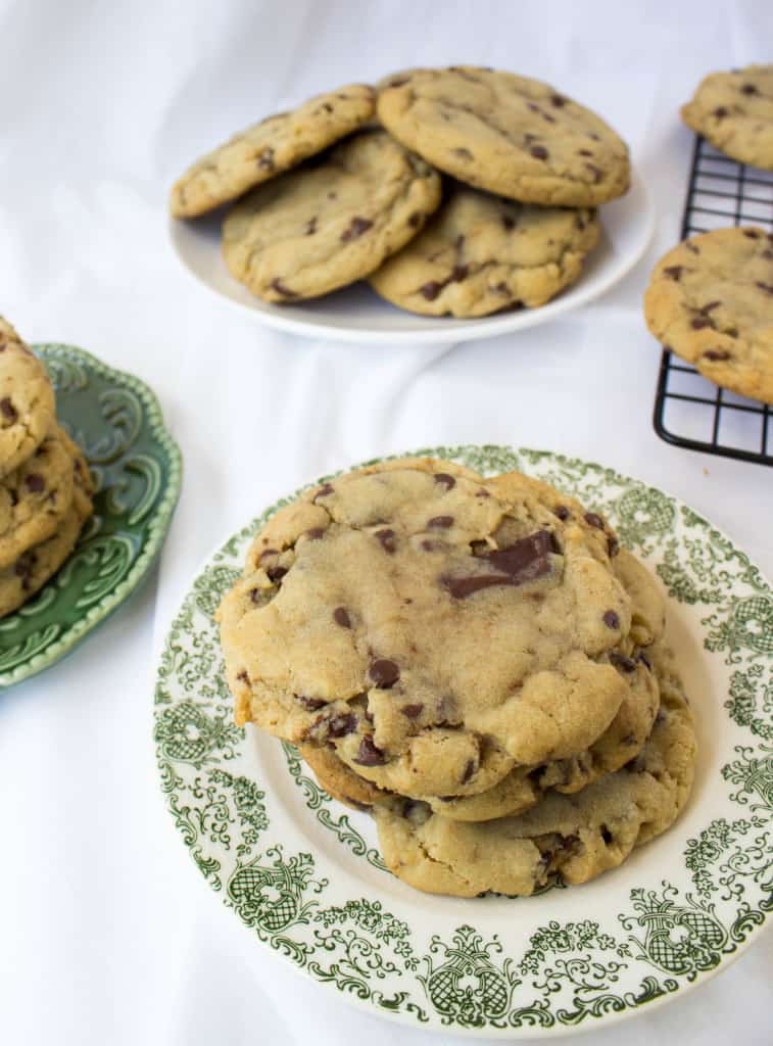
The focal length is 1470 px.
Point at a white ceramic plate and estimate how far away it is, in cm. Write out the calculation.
Position in the image: (403, 324)
Edge pixels: (203, 282), (642, 253)
Apparent size = sqrt((642 - 203)^2 + (282 - 253)^2) = 440 px
Physical size: about 16.8 cm
Depth = focal length * physical size / apparent size = 1470 * 16.8 / 440 = 56.1 cm
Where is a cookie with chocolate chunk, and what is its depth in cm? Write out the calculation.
Position in the image: (429, 627)
Edge pixels: (222, 621), (630, 630)
Apparent size = sqrt((630 - 222)^2 + (630 - 621)^2) = 408 px
Physical size: about 10.9 cm
Depth = focal length * physical size / apparent size = 1470 * 10.9 / 408 = 39.3 cm
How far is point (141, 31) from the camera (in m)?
0.673
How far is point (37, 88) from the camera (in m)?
0.674
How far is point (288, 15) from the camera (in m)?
0.687
